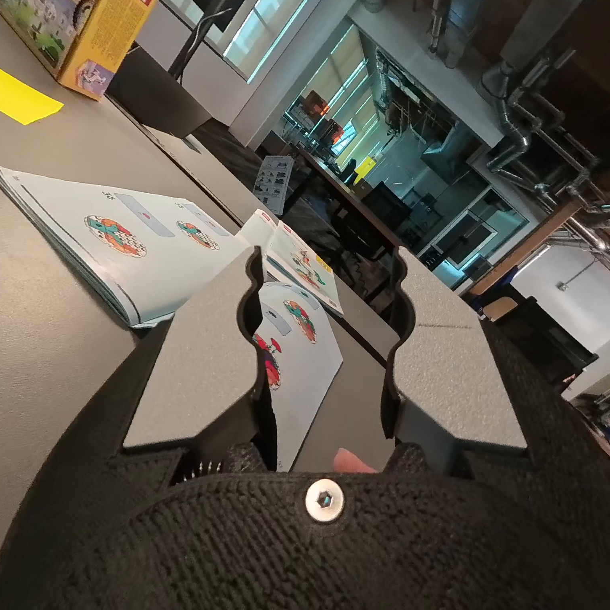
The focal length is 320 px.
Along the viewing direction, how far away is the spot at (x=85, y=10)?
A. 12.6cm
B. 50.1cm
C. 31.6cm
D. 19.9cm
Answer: C
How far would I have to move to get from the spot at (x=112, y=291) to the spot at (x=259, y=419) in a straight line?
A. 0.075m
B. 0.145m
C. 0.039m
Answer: B
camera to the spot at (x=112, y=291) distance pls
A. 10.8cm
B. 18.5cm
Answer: B
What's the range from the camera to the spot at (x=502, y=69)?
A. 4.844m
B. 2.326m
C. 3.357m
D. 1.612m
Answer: C
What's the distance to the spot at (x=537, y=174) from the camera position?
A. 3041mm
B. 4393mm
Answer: B
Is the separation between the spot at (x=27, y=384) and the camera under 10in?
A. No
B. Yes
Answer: B
